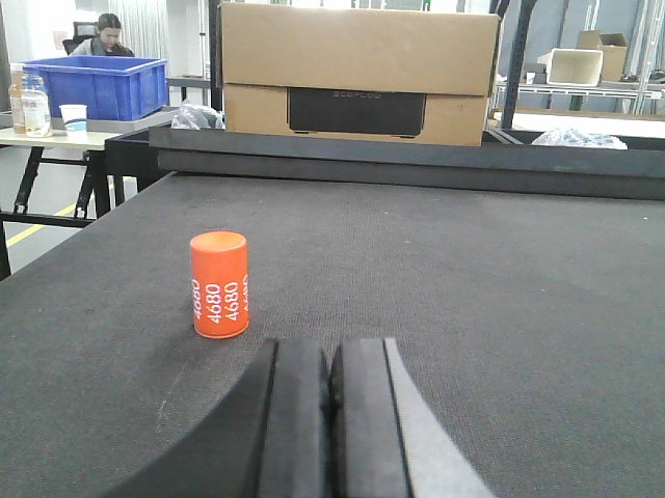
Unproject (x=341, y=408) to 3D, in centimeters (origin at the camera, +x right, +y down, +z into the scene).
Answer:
(0.3, 3.0, 8.6)

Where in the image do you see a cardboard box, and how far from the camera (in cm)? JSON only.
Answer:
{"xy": [358, 73], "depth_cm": 90.4}

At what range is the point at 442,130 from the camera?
95.0 centimetres

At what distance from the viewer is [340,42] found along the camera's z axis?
0.881 meters

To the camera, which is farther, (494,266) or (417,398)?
(494,266)

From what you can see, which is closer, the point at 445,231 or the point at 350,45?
the point at 445,231

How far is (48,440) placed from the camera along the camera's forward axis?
1.048 feet

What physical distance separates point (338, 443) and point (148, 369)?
344mm

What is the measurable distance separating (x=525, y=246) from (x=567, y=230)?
0.107 m

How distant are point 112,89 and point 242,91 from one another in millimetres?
832

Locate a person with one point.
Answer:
(105, 34)

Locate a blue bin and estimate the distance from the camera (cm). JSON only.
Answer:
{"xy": [99, 85], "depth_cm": 155.6}

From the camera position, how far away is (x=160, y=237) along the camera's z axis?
66.0cm

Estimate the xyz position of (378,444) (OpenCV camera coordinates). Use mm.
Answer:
(9, 33, 77)

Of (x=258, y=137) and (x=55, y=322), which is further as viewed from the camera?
(x=258, y=137)

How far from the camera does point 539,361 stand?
1.366ft

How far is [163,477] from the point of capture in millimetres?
69

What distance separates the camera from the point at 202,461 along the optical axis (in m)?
0.073

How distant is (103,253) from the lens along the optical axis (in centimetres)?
60.2

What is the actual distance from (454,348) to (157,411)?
23.6 centimetres
